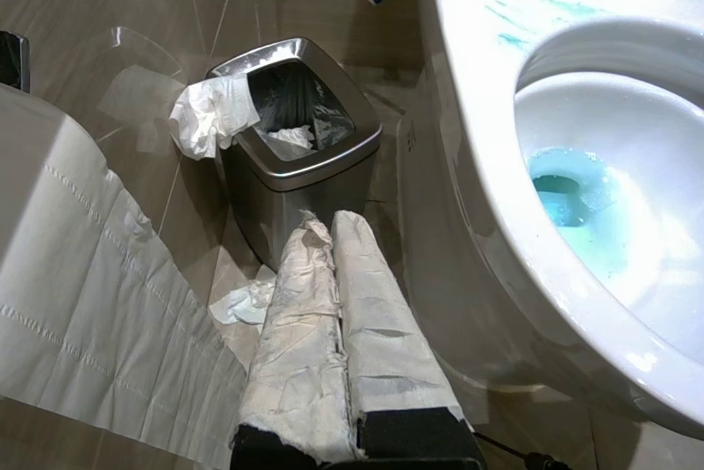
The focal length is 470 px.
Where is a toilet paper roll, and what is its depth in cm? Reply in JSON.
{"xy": [6, 291], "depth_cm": 16.0}
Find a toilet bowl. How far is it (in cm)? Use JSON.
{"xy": [572, 125], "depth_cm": 57.1}
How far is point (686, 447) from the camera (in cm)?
66.8
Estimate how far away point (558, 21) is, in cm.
48.7
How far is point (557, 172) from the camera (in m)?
0.611
